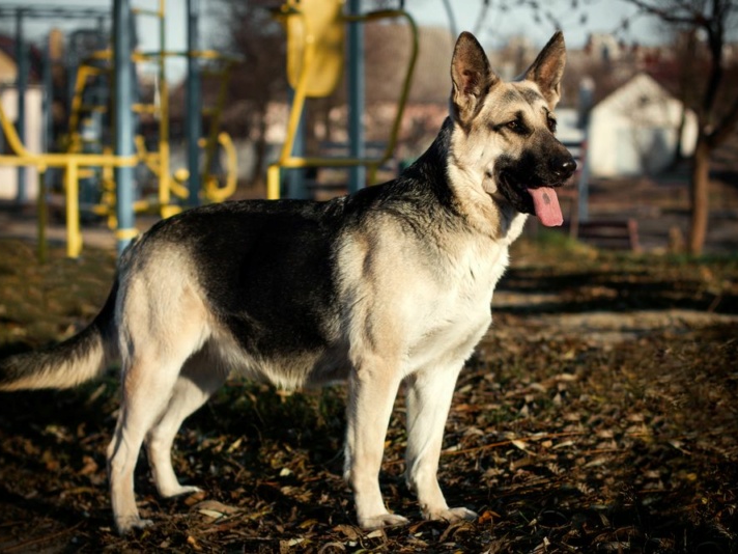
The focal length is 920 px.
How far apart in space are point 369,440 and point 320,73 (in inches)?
180

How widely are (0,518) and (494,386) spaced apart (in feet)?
9.95

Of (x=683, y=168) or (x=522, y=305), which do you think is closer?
(x=522, y=305)

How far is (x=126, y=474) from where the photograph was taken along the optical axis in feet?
14.9

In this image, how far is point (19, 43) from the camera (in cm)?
2321

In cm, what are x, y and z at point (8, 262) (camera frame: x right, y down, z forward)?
(-466, -18, 1198)

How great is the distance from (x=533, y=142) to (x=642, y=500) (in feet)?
5.64

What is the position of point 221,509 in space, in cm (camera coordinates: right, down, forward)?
(-75, 119, 471)

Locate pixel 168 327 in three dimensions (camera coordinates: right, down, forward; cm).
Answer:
(-97, 24, 446)

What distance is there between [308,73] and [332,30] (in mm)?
645

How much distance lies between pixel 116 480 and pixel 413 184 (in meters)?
2.03

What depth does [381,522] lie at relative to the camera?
4.18 m

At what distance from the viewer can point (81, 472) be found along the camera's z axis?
554cm

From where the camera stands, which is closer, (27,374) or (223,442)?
(27,374)

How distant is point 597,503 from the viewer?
13.8 ft

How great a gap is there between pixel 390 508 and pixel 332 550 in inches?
23.1

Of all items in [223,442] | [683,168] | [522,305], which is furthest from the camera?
[683,168]

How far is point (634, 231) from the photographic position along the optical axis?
18.6m

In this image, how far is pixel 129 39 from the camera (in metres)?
9.36

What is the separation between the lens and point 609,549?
145 inches

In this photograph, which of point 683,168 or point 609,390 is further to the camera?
point 683,168

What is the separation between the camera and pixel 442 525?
13.9 ft

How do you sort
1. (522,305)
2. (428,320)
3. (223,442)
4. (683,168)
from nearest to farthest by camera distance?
(428,320) < (223,442) < (522,305) < (683,168)
